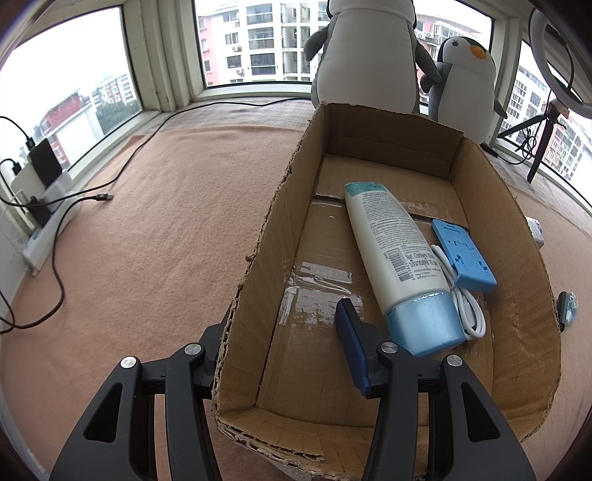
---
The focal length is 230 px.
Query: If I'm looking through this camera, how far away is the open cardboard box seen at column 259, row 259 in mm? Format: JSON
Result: {"answer_mm": 88}
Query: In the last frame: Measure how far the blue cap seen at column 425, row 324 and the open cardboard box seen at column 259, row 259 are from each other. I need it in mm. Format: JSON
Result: {"answer_mm": 83}
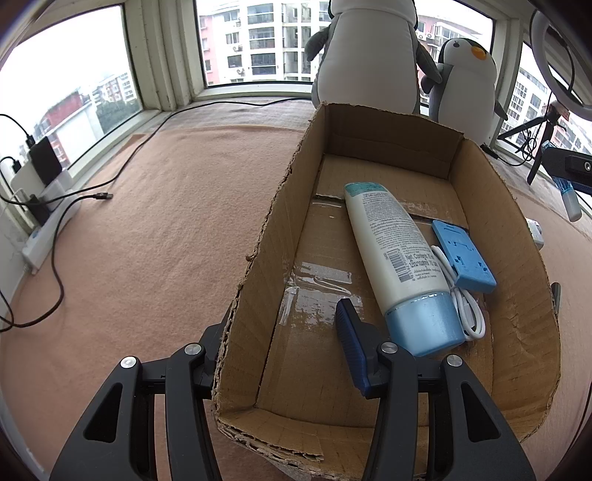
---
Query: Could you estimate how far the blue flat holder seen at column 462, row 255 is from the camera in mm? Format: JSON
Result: {"answer_mm": 126}
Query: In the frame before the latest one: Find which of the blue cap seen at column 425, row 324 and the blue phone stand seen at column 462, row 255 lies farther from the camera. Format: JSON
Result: {"answer": "blue phone stand"}
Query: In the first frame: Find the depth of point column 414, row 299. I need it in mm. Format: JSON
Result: {"answer_mm": 99}
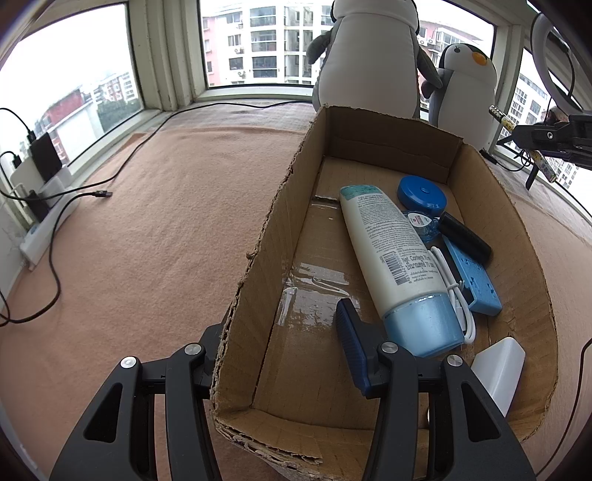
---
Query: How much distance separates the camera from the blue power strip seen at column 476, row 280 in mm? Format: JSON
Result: {"answer_mm": 118}
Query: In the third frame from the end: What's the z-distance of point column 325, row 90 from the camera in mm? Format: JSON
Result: {"answer_mm": 284}
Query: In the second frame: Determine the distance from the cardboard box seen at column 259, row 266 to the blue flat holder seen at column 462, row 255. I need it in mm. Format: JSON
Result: {"answer_mm": 137}
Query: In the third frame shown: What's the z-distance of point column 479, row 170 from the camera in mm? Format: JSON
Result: {"answer_mm": 156}
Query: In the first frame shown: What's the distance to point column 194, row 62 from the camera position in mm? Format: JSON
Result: {"answer_mm": 357}
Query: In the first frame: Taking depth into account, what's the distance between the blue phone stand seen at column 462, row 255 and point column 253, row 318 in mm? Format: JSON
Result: {"answer_mm": 141}
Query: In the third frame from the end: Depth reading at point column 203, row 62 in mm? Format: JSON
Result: {"answer_mm": 377}
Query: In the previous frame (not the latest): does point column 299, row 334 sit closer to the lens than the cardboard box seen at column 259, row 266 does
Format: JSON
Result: {"answer": false}
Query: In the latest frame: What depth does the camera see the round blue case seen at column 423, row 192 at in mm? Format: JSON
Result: {"answer_mm": 177}
